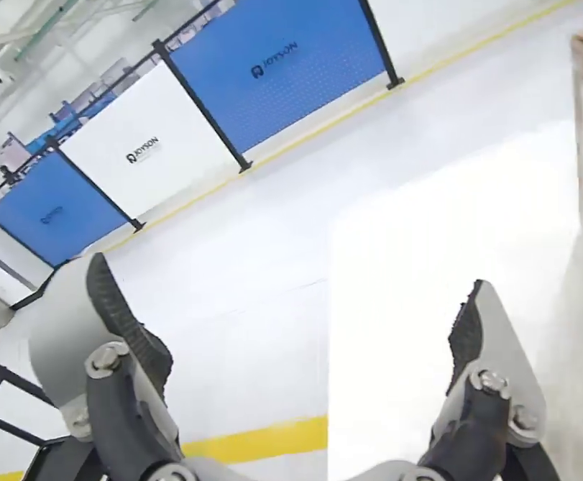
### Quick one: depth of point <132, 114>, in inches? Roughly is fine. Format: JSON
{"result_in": 119}

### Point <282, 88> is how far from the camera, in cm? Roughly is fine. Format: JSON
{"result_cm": 286}

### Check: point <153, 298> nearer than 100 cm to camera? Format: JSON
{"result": false}

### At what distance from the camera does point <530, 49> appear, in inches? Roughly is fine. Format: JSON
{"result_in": 80}

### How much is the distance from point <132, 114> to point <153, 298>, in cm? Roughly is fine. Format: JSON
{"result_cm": 171}

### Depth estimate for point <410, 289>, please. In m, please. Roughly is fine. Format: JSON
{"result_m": 0.33}

